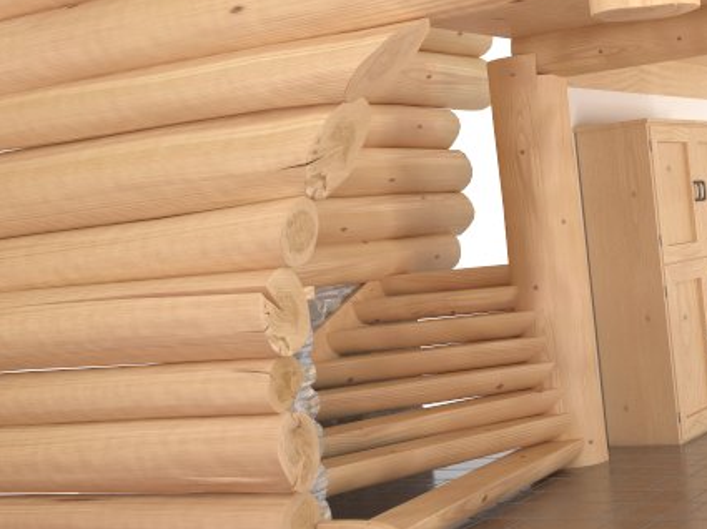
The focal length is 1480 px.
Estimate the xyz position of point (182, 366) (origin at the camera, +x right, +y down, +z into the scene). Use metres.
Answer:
(-0.91, 0.55, 7.95)

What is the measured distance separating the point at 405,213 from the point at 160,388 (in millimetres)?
3661

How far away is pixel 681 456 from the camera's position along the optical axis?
10194 mm

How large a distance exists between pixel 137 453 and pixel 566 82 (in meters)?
4.32

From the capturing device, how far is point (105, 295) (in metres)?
8.08

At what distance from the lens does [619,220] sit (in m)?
10.9

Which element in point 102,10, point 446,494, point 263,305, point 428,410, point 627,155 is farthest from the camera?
point 627,155

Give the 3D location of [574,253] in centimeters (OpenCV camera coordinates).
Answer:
(157, -8, 1037)

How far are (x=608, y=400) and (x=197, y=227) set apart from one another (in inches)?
172

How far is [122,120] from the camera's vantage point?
804 cm

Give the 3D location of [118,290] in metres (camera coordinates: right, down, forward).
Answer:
(-1.27, 0.14, 8.06)

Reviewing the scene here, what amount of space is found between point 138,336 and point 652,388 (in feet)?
14.7

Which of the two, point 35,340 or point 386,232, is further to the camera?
point 386,232

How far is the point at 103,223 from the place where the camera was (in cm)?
833

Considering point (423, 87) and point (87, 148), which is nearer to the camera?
point (87, 148)

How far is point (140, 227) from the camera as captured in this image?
8126 millimetres

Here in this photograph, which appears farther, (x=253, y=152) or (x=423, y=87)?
(x=423, y=87)

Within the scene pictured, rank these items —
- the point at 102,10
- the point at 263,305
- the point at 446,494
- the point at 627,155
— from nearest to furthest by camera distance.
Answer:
the point at 263,305 < the point at 102,10 < the point at 446,494 < the point at 627,155

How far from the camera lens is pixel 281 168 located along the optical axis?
751 centimetres

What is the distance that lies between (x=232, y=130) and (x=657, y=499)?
3391 mm

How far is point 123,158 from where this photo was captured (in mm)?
8033

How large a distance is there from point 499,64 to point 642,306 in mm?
2111

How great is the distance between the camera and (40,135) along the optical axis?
27.5 feet
